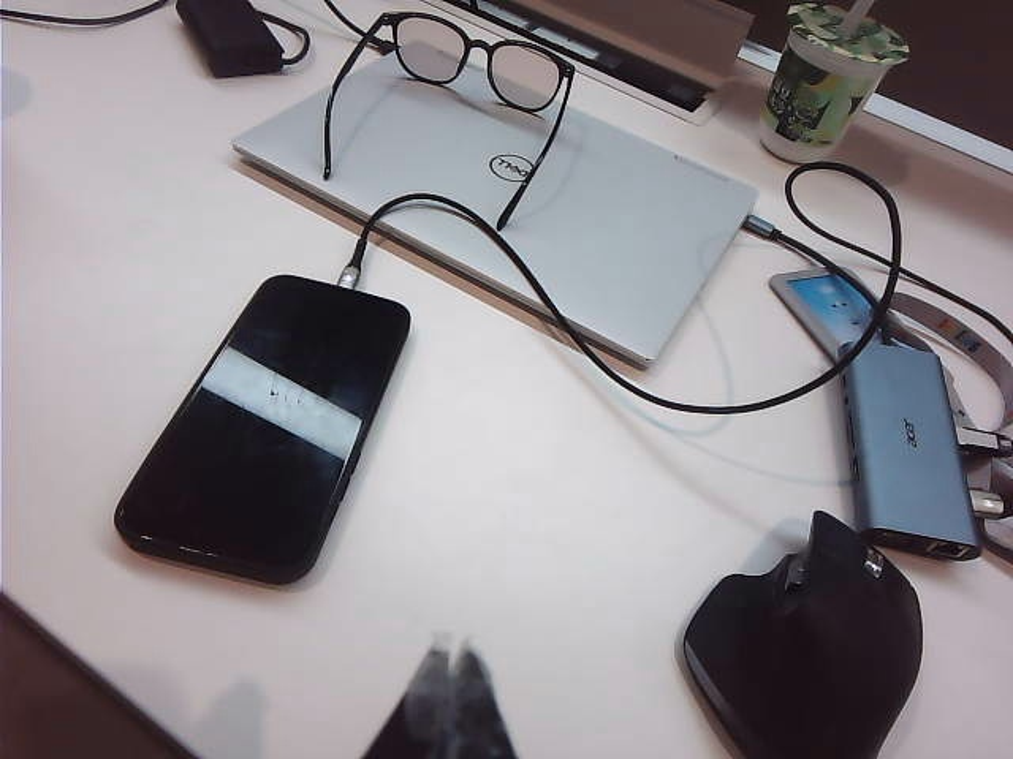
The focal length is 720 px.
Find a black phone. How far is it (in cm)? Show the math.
Position in the image: (261, 424)
Opposite edges: (189, 393), (356, 465)
Size in the image = sqrt((356 - 189)^2 + (465 - 393)^2) = 182 px
Physical size: about 8.4 cm
Distance = focal length * physical size / size in the image = 720 * 8.4 / 182 = 33.2 cm
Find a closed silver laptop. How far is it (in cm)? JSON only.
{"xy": [507, 190], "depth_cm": 46.9}
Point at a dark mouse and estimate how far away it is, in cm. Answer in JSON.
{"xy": [808, 649], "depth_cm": 26.3}
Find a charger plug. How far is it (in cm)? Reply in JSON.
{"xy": [349, 277], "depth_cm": 39.6}
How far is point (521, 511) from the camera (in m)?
0.329
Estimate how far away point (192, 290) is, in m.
0.383
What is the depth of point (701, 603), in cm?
31.4
